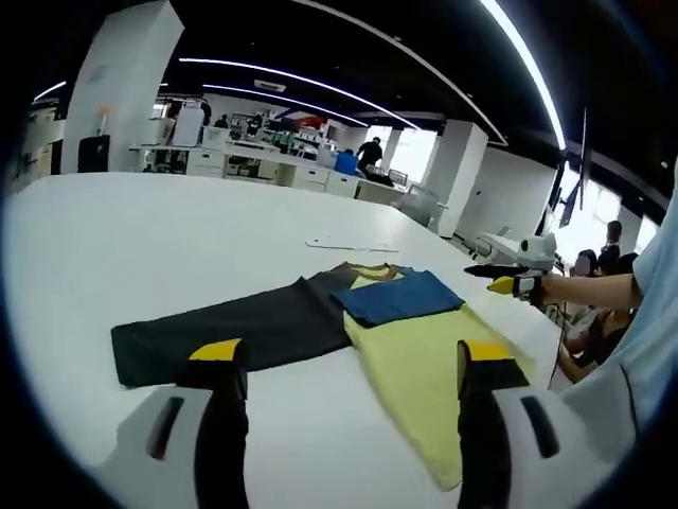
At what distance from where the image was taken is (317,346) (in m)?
0.26

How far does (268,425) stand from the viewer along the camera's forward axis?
0.15 meters

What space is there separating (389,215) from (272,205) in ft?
2.00

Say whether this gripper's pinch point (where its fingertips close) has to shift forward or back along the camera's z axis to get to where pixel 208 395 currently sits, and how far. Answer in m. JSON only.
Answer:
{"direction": "back", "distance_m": 0.068}

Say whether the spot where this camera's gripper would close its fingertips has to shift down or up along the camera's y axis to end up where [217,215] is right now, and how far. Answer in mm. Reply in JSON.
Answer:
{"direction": "up", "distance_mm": 134}

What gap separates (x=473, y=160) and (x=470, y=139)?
18.84 inches

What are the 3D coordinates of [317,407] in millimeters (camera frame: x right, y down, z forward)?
(-34, 164, 185)

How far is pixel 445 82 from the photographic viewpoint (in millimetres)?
2511

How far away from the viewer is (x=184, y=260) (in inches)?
12.31

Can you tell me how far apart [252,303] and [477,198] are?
218.25 inches

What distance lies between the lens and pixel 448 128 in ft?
13.21

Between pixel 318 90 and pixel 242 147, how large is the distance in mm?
3761

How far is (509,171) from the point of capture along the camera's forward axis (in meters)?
3.92

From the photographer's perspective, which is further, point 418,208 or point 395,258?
point 418,208

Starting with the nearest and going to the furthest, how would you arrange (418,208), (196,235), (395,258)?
(196,235) < (395,258) < (418,208)

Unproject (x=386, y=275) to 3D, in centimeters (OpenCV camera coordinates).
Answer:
(8.0, 6.1, 49.2)

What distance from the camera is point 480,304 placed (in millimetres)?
503

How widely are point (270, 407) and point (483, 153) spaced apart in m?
5.38

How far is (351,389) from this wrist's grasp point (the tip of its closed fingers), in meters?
0.14

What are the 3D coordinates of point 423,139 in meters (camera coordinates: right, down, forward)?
(1.985, -2.933, 5.335)

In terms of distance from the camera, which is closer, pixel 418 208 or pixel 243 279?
pixel 243 279

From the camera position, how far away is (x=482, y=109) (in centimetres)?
298.3

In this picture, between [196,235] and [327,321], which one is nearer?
[327,321]

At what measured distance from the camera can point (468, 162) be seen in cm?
391.6

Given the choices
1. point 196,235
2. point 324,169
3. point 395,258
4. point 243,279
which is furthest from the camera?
point 324,169

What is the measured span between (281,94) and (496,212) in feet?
21.25

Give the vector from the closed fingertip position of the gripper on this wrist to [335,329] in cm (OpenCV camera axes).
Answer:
(-1.8, 6.5, 17.7)
